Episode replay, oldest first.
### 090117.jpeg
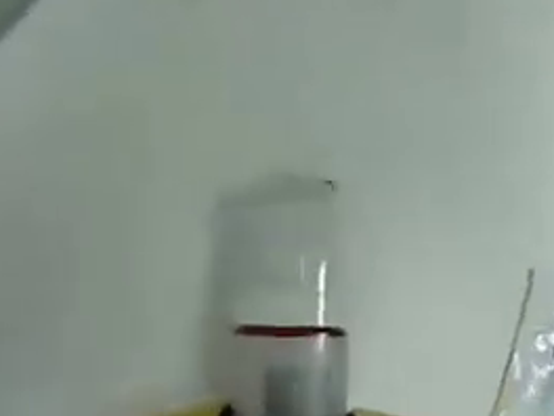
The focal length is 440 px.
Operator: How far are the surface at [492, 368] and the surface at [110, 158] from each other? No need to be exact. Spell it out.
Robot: Six inches
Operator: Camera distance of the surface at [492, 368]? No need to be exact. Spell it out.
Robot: Five inches
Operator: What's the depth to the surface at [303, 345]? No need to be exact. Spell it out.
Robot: Four inches
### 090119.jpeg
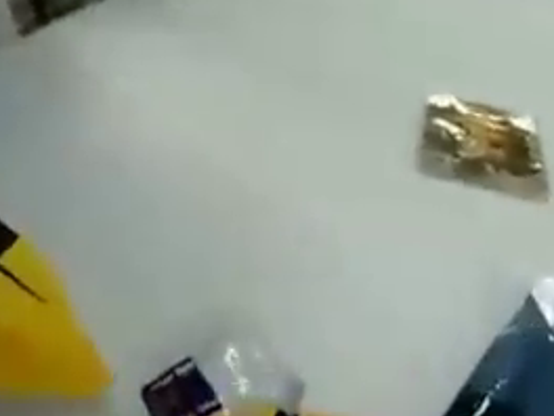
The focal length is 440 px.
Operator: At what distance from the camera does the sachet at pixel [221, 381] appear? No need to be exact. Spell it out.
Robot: Five inches
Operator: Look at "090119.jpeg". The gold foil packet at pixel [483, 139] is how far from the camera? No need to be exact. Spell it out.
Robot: Eight inches
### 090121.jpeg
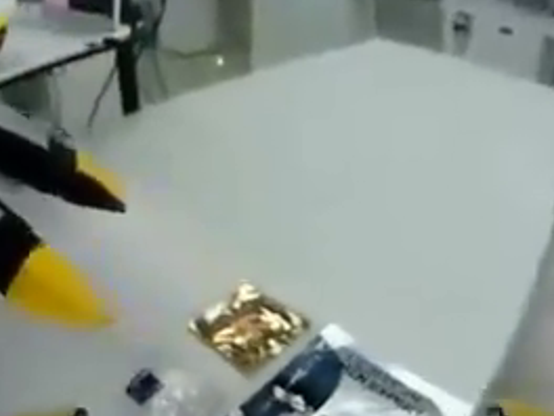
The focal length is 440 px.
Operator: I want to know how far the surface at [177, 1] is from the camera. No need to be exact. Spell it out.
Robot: One hundred thirty inches
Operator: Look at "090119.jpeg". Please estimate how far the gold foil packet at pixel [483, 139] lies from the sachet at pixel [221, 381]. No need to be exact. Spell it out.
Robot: Seven inches
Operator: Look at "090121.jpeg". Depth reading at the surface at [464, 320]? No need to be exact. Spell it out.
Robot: Twelve inches
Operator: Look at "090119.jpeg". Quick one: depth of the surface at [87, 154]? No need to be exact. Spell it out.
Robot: Nine inches
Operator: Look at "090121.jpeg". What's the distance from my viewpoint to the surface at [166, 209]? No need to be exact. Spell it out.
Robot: Seventeen inches
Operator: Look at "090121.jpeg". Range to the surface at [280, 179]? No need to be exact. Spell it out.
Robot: Nineteen inches
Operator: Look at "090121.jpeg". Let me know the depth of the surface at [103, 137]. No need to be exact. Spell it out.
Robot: Twenty-three inches
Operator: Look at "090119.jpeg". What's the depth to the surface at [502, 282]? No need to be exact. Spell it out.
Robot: Six inches
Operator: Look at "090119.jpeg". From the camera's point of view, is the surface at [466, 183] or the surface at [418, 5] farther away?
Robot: The surface at [418, 5]
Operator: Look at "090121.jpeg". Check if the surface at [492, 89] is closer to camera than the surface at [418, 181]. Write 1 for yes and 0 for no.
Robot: 0
